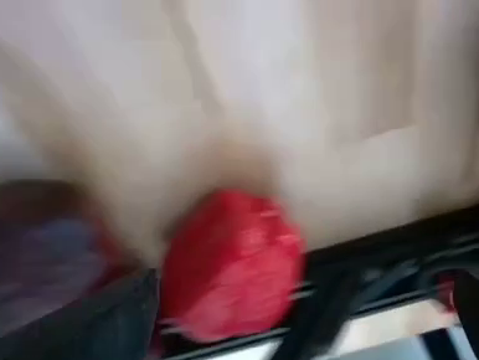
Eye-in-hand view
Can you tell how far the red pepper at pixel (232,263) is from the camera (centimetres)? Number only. 20.1
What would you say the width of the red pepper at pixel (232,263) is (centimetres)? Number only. 7.4
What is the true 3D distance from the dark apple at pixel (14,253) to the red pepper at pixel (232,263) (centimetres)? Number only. 9.7
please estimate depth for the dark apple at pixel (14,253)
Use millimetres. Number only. 175
